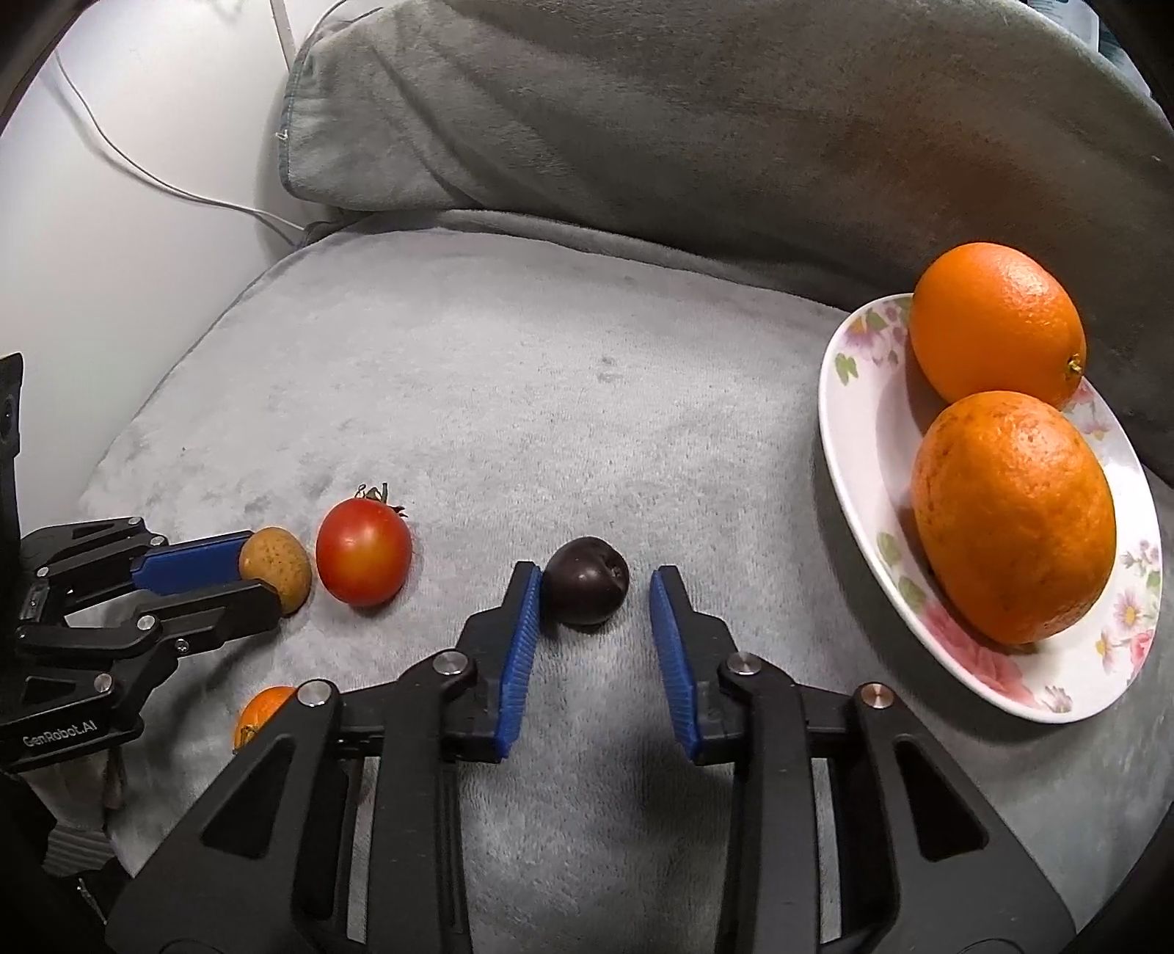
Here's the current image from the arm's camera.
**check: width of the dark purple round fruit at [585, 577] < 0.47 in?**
Nope

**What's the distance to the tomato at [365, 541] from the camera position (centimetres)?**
11.8 cm

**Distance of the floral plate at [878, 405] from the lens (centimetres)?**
13.3 cm

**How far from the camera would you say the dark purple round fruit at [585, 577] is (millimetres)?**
112 mm

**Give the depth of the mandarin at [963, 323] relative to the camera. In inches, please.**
3.9 in

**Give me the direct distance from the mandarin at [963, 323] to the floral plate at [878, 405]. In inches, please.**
1.7 in

